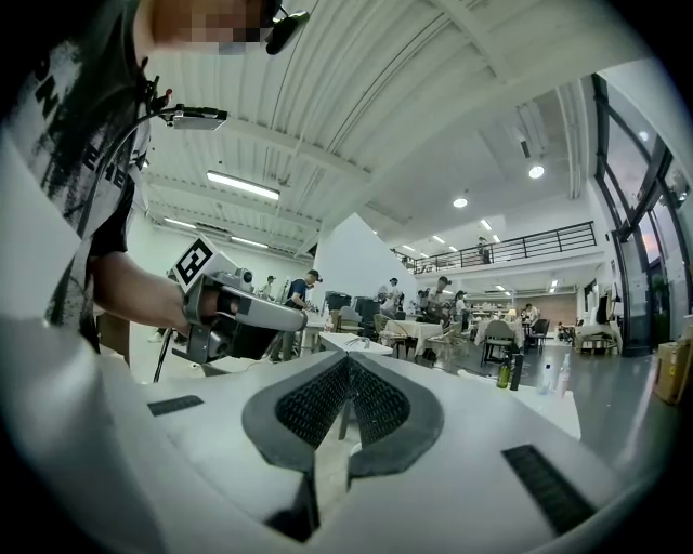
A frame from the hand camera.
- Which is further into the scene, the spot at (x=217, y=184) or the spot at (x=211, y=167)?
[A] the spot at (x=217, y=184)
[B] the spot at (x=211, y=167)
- A
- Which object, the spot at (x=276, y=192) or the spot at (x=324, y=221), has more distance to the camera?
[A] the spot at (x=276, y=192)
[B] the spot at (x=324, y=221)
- B
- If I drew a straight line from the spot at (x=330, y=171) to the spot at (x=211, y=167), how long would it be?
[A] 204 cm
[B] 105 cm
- A
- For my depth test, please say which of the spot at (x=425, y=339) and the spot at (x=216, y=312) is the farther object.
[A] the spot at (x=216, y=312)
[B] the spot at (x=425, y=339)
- B
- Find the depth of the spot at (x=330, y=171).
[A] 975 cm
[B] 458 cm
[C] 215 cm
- C
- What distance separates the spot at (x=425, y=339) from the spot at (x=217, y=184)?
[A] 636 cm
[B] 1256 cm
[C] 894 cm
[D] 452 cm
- D
